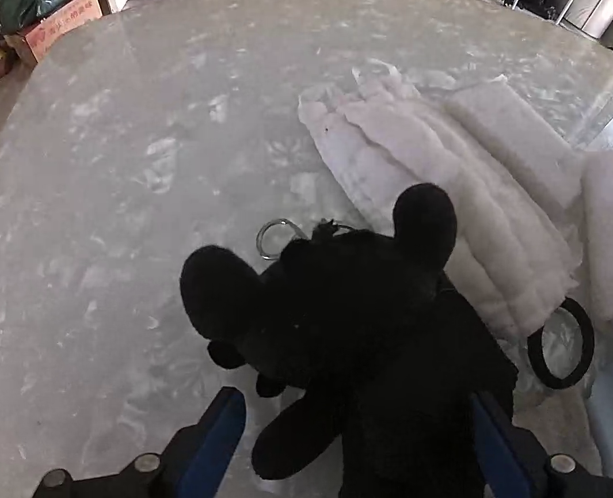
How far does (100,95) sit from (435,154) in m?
0.242

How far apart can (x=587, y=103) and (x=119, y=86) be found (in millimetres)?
408

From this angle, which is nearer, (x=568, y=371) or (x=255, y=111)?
(x=568, y=371)

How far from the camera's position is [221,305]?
0.107 metres

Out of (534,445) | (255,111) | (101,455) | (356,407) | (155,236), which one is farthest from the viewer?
(255,111)

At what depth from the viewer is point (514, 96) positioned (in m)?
0.197

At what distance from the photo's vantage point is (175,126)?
0.201 meters

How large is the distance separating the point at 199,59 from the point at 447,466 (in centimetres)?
28.5

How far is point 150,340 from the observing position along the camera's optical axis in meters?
0.148

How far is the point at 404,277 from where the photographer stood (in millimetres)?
110

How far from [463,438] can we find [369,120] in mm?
153

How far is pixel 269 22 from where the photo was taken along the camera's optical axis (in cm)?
25.4

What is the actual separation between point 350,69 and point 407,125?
0.088 metres

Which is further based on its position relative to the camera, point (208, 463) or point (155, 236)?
point (155, 236)

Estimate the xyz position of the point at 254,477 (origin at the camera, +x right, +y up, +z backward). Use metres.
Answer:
(-0.025, -0.093, -0.124)

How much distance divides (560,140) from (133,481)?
10.77 inches

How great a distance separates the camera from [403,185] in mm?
164

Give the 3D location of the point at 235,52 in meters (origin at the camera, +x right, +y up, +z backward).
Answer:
(-0.057, 0.149, -0.234)

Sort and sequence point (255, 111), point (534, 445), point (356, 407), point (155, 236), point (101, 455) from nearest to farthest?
point (534, 445), point (356, 407), point (101, 455), point (155, 236), point (255, 111)

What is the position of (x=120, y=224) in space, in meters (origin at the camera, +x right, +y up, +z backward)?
(-0.101, 0.016, -0.173)

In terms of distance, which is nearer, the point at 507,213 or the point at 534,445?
the point at 534,445

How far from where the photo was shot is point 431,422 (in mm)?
95

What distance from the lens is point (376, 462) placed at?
93mm
